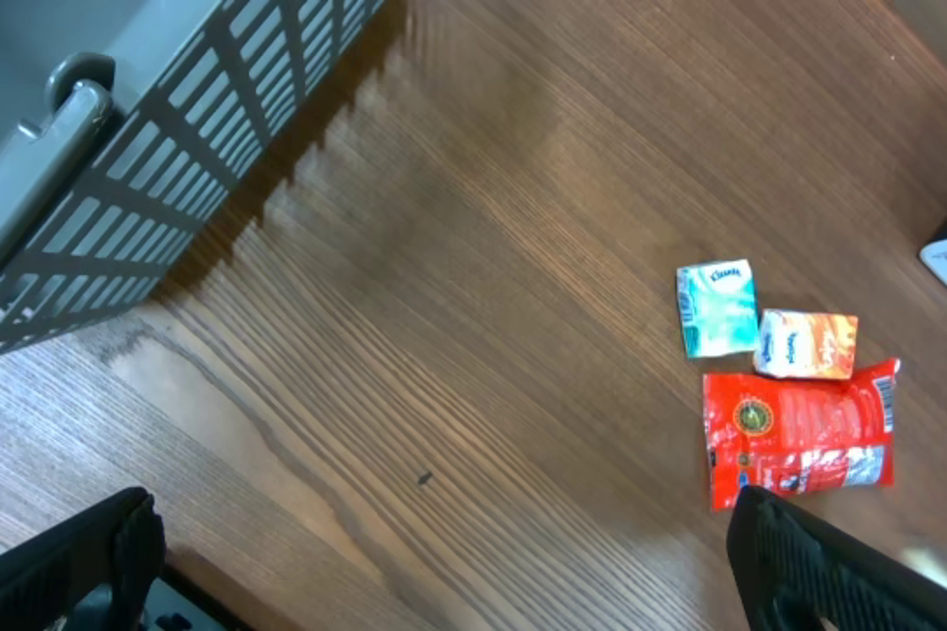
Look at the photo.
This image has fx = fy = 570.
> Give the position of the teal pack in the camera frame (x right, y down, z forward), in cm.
[20.8, -2.7, 43.8]
